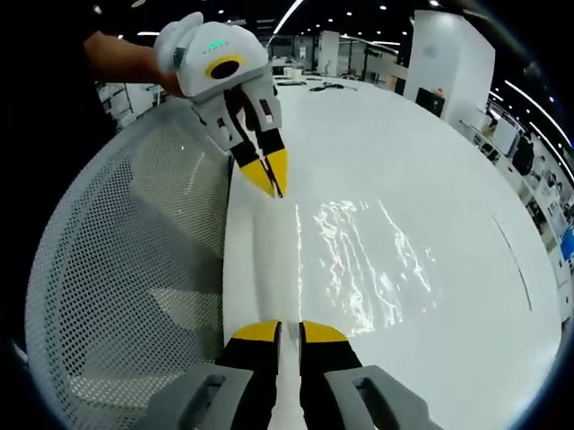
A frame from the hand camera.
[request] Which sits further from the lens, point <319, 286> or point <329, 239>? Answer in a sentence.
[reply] That's point <329, 239>.
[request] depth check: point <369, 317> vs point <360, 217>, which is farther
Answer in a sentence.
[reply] Point <360, 217> lies farther out.
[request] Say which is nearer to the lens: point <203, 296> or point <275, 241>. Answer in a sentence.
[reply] Point <203, 296> is nearer.
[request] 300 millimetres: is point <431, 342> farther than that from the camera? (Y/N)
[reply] N
